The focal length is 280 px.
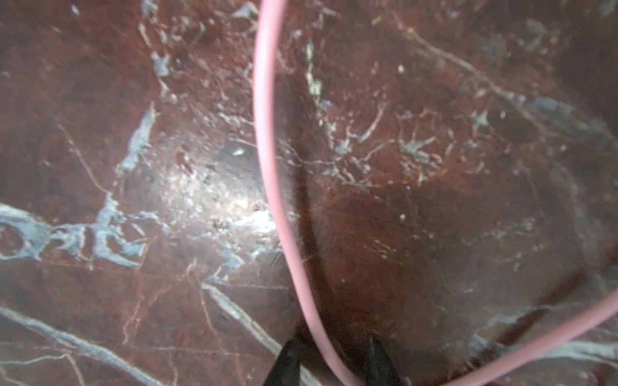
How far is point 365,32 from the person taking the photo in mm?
70

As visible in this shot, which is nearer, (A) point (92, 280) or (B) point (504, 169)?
(B) point (504, 169)

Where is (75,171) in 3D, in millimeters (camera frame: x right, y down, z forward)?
(-74, -6, 95)

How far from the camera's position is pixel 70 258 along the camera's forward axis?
104mm

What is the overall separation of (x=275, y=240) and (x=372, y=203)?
3.2cm

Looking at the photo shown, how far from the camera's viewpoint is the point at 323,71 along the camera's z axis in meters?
0.075

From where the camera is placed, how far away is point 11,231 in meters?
0.105

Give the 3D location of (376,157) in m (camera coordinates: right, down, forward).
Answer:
(0.019, -0.009, 0.078)

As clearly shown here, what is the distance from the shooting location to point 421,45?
0.226 ft

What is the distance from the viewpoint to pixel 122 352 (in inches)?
4.43

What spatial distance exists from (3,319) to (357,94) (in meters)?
0.155

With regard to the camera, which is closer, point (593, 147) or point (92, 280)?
point (593, 147)

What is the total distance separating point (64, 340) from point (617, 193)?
0.629 feet

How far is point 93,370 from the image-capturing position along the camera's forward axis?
0.385ft

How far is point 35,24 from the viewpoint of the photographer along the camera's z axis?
0.085 meters

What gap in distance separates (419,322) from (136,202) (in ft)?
0.325

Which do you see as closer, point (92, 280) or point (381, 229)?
point (381, 229)
